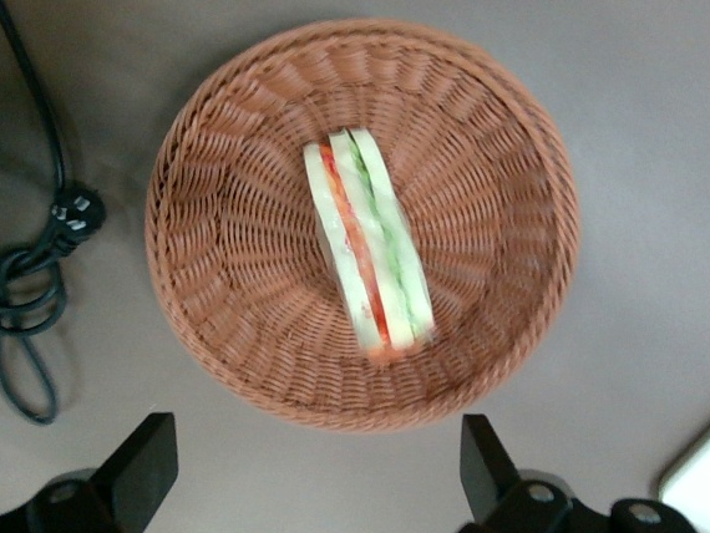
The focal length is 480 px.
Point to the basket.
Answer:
[219,284]

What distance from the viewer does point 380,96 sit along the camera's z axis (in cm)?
33.3

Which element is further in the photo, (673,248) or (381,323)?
(673,248)

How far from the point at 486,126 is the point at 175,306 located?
24.9cm

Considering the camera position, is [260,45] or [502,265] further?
[502,265]

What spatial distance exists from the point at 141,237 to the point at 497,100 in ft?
0.92

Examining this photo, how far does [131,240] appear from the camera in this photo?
14.96 inches

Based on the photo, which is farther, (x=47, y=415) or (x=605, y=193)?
(x=47, y=415)

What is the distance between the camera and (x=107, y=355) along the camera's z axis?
1.362 feet

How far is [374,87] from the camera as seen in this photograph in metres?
0.33

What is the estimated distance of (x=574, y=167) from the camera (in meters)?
0.37

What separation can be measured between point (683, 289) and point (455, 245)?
208 millimetres

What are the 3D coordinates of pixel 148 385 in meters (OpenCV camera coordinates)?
(-0.182, 0.105, 0.426)

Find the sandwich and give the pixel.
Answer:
(368, 260)

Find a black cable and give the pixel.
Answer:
(30, 278)

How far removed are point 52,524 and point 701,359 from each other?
19.64 inches

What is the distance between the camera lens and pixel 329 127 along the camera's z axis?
13.29 inches

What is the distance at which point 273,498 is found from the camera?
474 millimetres

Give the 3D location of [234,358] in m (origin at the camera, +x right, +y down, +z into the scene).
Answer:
(-0.092, 0.070, 0.370)

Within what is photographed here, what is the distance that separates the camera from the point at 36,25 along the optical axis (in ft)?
1.07
